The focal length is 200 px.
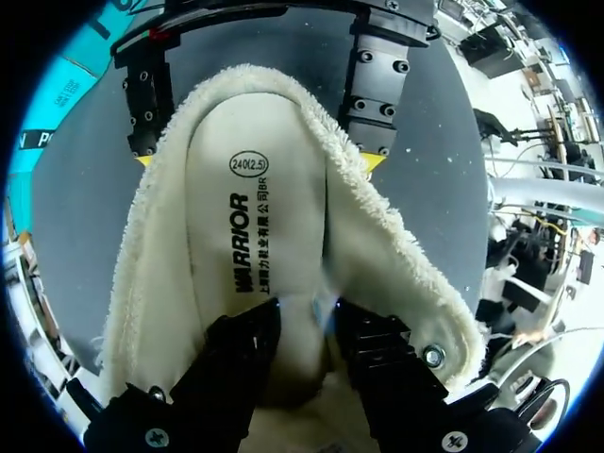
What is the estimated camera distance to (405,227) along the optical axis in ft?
0.416

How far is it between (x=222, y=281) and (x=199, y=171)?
5.6cm

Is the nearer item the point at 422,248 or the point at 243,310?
the point at 243,310

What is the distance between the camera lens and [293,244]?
94 millimetres

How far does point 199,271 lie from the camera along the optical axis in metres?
0.091

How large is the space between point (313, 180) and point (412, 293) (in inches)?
2.39

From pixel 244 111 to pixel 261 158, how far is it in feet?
0.079

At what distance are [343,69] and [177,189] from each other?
0.420 feet

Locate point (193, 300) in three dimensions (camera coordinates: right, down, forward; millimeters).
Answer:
(-61, 37, 90)

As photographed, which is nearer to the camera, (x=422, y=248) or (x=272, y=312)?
(x=272, y=312)

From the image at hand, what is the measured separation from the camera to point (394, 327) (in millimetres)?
70

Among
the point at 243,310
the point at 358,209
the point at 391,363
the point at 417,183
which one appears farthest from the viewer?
the point at 417,183

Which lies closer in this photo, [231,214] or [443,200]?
[231,214]

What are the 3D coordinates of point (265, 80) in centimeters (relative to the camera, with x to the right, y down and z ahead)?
(-1.7, -6.2, 6.3)

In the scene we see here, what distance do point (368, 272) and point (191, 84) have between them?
15.8 cm

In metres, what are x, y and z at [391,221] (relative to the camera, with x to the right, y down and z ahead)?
(0.029, -0.004, 0.065)

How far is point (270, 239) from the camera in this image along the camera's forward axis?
9.0 cm

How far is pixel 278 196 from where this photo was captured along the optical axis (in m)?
0.084

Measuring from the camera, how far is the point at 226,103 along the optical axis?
7.1 cm

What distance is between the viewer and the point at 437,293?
0.179ft

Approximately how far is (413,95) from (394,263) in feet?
0.443

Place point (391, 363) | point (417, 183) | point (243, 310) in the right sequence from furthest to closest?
point (417, 183), point (243, 310), point (391, 363)

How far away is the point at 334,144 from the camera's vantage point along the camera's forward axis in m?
0.064
